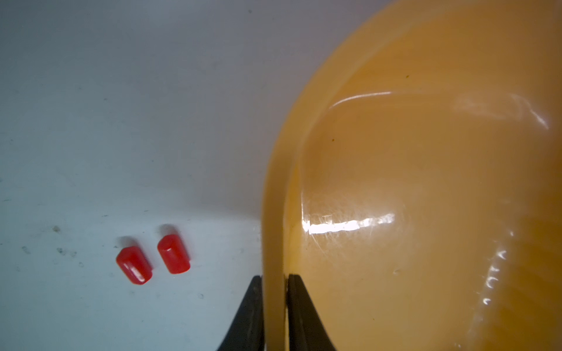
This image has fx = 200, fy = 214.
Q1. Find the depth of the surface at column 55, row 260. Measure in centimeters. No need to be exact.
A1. around 13 centimeters

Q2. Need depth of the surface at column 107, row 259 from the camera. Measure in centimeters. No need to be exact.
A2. around 13 centimeters

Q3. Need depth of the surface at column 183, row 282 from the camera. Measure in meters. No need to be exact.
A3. around 0.13 meters

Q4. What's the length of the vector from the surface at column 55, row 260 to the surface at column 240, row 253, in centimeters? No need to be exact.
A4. around 12 centimeters

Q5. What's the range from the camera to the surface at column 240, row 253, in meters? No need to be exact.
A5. around 0.13 meters

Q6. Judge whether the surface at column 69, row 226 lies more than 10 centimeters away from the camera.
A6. yes

